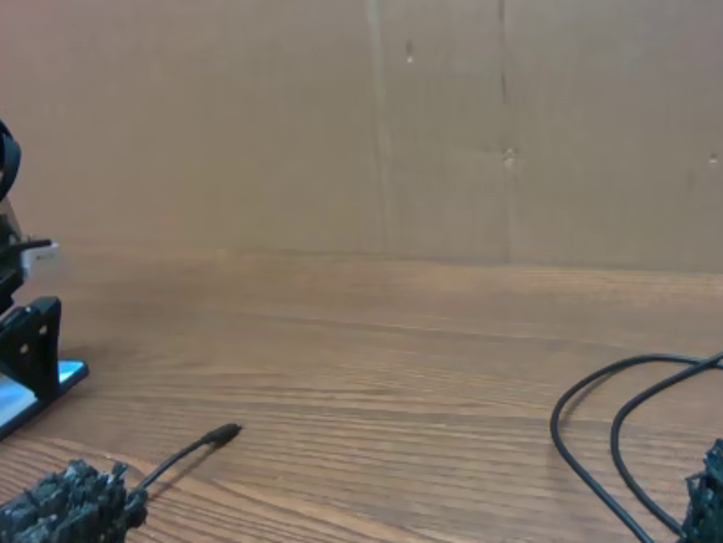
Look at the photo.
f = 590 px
For pixel (x=105, y=448) versus pixel (x=256, y=197), closer to the camera is pixel (x=105, y=448).
Out of pixel (x=287, y=91) and the brown cardboard wall at (x=505, y=107), the one further from the camera is pixel (x=287, y=91).
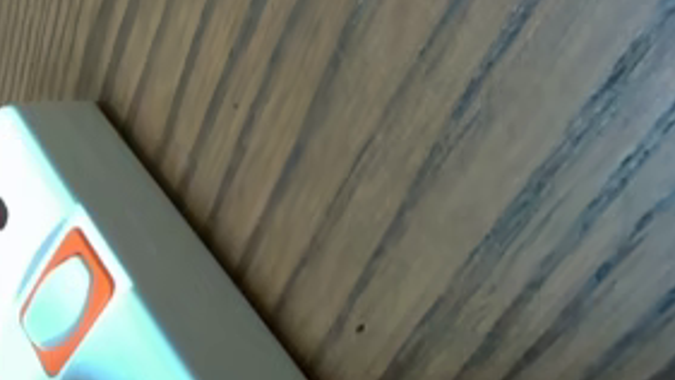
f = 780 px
Out of pixel (x=623, y=157) and pixel (x=330, y=222), the one further from the camera is pixel (x=330, y=222).
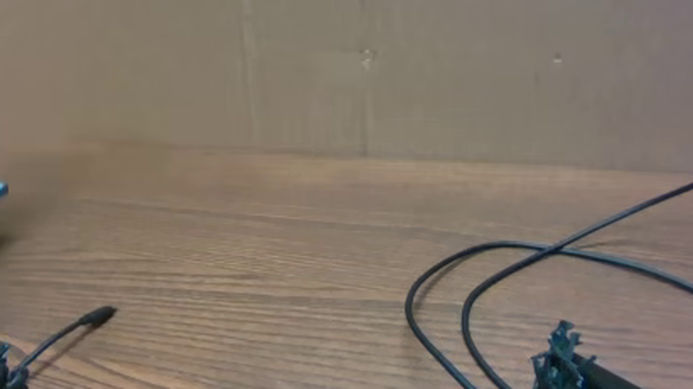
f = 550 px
Out of pixel (x=103, y=206) and pixel (x=412, y=388), the one further from the camera is pixel (x=103, y=206).
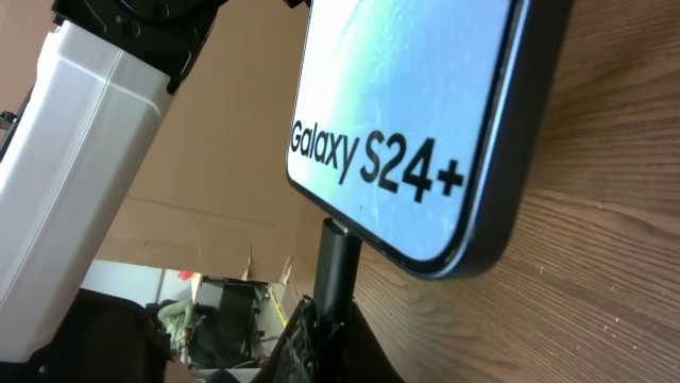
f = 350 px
Out of pixel (x=29, y=251) and the charger at (x=339, y=261), the one further from the camera is pixel (x=29, y=251).
